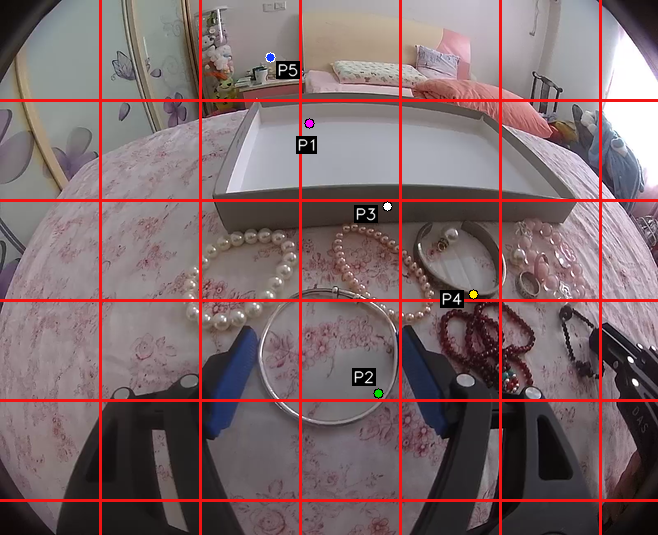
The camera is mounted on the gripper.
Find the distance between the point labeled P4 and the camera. 12.9 cm
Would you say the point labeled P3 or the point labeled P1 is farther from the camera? the point labeled P1
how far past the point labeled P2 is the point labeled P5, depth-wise 133.8 cm
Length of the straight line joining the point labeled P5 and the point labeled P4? 220.6 cm
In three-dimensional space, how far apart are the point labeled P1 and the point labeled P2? 28.2 cm
